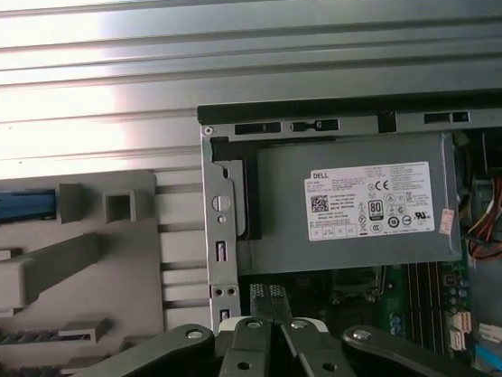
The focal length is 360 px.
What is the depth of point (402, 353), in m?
0.10
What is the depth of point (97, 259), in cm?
36.4
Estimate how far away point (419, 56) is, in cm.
38.2
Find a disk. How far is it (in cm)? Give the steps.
Position in the image: (3, 207)
Edge pixels: (2, 190), (5, 223)
Size in the image = sqrt((5 - 2)**2 + (223 - 190)**2) = 33 px
Actual size ~ 2.4 cm
Depth = focal length * actual size / size in the image = 360 * 2.4 / 33 = 26.2 cm
